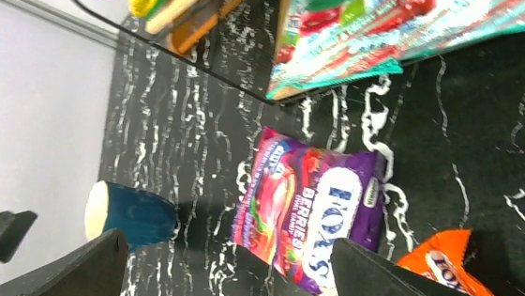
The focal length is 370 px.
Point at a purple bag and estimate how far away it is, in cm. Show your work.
Pixel: (311, 196)
Edge pixels: (295, 281), (324, 149)
Size in pixels = √((324 − 295)² + (281 − 149)²) = 135 px
Actual size ≈ 11.8 cm
Distance from the camera = focal length × actual size ÷ size in pixels = 370 × 11.8 ÷ 135 = 32.3 cm
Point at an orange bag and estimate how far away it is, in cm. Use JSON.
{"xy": [438, 259], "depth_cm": 23.4}
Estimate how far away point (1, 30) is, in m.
0.832
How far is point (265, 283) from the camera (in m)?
0.378
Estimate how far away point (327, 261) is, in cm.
29.3
